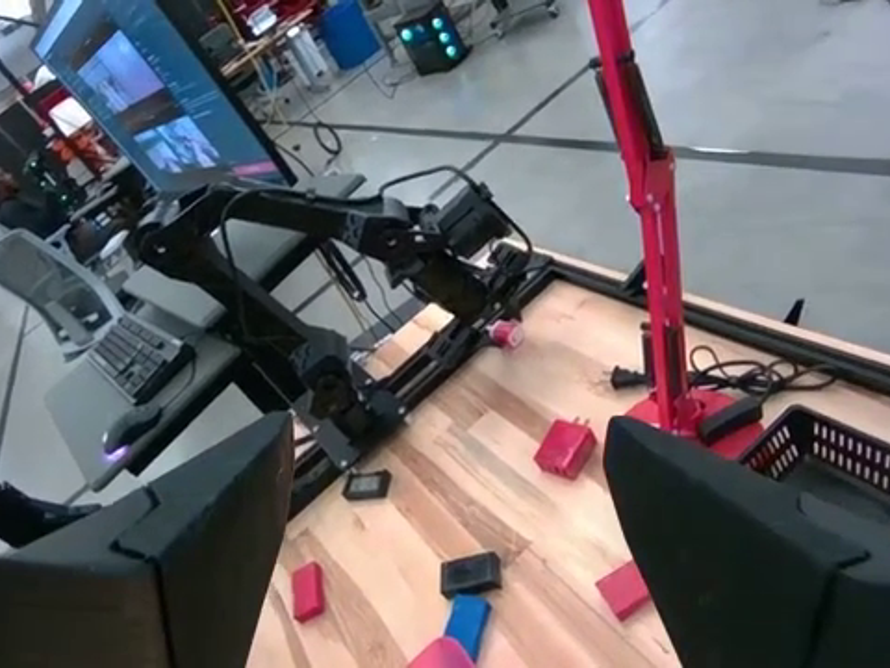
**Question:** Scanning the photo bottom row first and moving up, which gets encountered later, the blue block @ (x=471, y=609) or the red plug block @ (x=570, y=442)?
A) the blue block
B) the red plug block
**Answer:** B)

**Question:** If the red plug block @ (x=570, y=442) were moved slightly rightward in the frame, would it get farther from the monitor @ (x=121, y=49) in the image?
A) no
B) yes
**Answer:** B)

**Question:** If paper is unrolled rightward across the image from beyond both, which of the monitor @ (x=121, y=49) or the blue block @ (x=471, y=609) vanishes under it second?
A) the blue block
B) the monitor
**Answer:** A)

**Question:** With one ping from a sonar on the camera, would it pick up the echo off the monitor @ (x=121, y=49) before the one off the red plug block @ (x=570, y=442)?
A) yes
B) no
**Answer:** B)

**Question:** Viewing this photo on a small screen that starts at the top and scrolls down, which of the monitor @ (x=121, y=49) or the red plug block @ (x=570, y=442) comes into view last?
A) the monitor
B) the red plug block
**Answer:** B)

